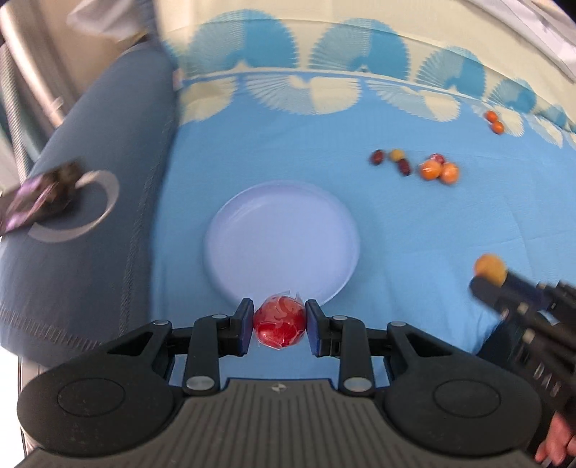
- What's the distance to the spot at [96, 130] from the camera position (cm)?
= 30.3
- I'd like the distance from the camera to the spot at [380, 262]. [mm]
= 359
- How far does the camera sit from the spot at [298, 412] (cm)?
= 5.1
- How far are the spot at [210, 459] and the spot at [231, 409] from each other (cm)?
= 1.5
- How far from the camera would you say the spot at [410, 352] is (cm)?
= 7.2
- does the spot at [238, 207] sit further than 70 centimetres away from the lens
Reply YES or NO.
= NO
